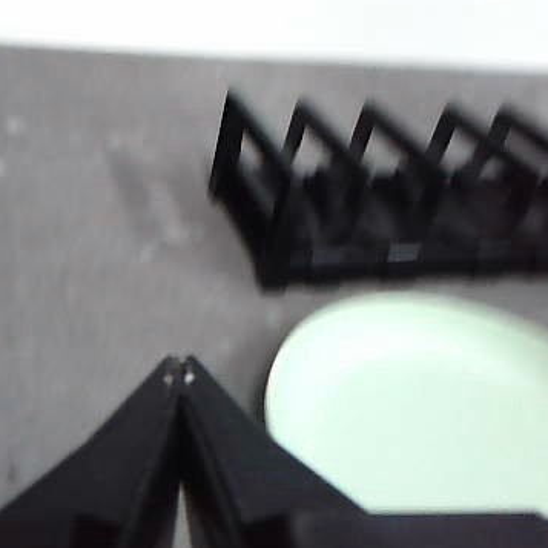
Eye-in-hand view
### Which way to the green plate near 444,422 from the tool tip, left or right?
Right.

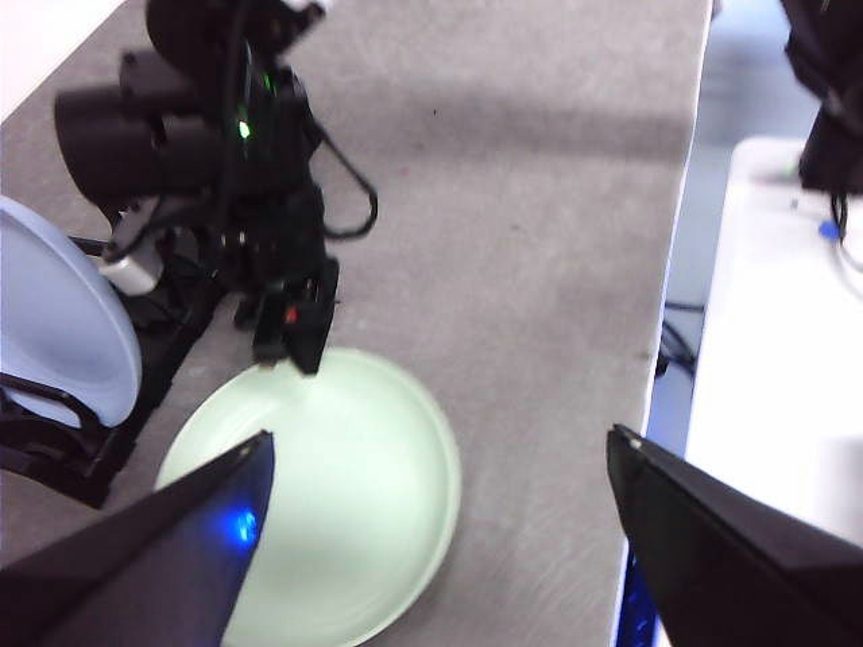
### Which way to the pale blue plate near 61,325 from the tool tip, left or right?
Left.

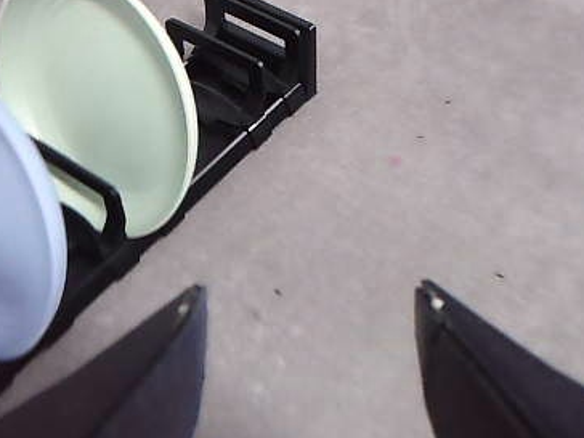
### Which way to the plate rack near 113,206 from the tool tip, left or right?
Left.

